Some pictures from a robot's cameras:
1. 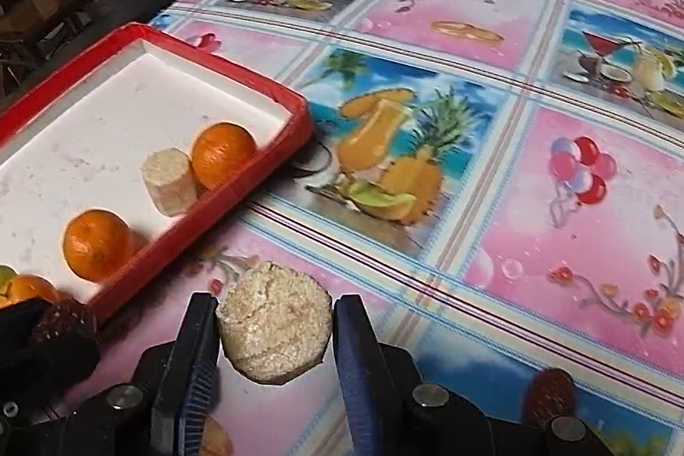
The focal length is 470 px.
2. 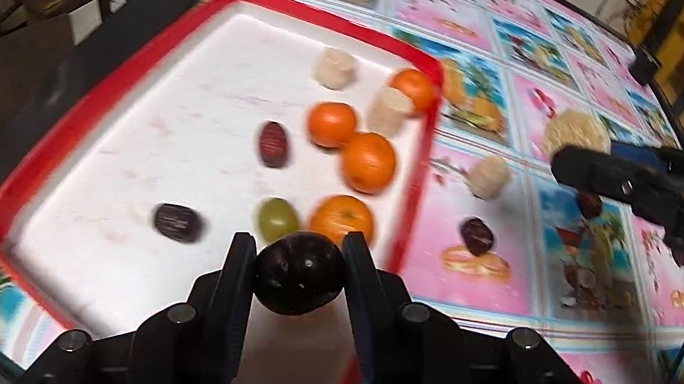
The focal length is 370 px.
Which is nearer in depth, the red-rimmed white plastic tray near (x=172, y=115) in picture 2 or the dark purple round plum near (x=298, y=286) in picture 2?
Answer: the dark purple round plum
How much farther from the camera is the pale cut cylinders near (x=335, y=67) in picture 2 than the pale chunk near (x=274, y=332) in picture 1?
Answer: 16.2 centimeters
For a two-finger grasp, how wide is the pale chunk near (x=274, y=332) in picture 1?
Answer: 2.7 centimeters
